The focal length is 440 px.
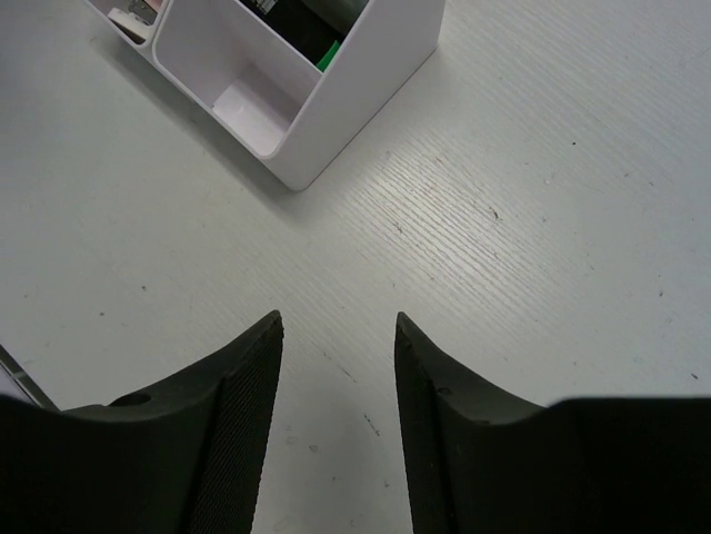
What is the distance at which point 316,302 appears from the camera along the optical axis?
28.4cm

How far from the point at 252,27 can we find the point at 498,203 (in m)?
0.17

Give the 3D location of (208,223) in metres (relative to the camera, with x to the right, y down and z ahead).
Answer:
(-0.100, -0.034, 0.296)

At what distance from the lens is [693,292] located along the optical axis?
26.1cm

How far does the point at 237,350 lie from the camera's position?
10.7cm

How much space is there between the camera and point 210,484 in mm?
75

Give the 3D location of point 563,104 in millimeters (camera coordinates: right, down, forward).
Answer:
(134, -109, 278)

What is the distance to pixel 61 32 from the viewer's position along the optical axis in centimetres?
31.9

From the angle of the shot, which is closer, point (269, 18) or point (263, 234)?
point (269, 18)

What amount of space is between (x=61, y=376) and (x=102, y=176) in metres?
0.14

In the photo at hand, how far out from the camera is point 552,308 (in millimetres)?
268

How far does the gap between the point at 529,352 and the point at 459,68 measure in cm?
18.9

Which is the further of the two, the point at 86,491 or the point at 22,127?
the point at 22,127

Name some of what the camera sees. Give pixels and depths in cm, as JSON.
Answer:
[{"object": "containers", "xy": [367, 101], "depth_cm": 26.0}]

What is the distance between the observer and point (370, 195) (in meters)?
0.29

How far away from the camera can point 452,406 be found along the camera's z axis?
0.07 metres

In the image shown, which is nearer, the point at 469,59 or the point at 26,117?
the point at 469,59

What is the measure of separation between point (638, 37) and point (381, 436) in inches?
11.94
